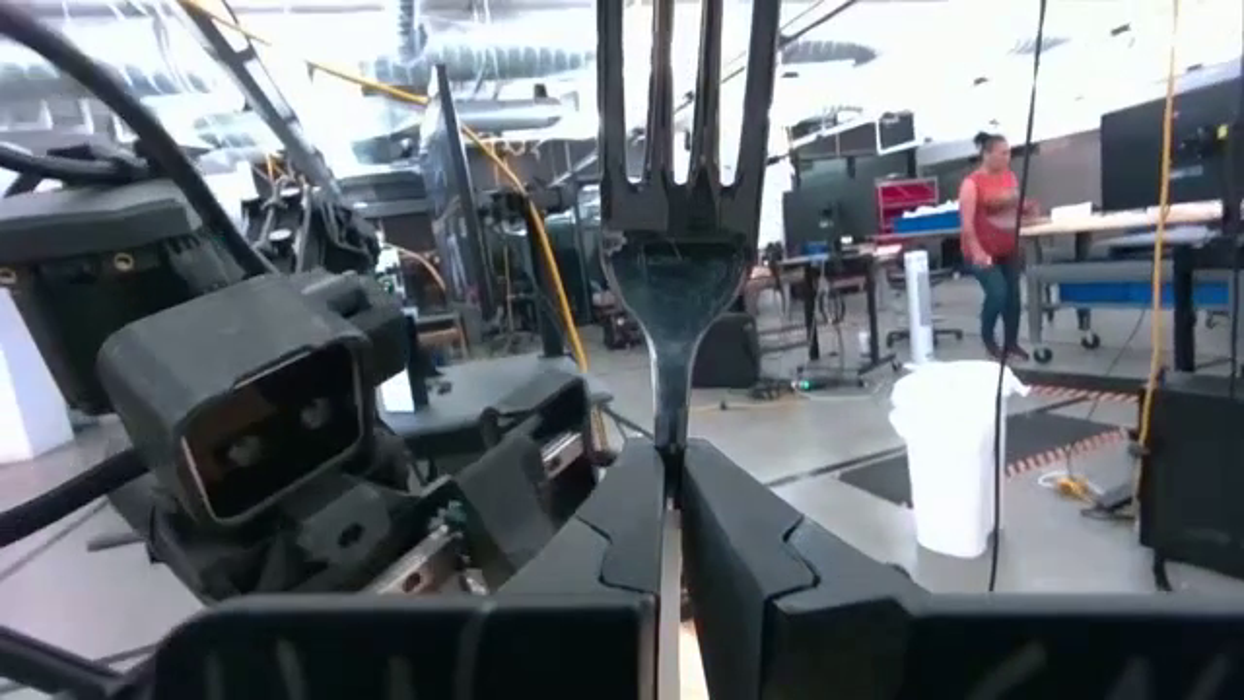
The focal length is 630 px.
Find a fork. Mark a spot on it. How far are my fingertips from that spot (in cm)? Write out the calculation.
Where the fingertips would meet: at (677, 461), depth ≈ 10.9 cm
Fork: at (681, 226), depth ≈ 9.7 cm
Forward = object depth − fingertip depth = 9.7 − 10.9 = -1.2 cm
Right of the fingertips ≈ -0.1 cm
Down from the fingertips ≈ -3.8 cm
Total distance = √(forward² + right² + down²) = √((-1.2)² + (-0.1)² + (-3.8)²) = 4.0 cm
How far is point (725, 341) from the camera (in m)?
4.874
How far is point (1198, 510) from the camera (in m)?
1.829
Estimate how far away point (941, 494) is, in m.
2.155
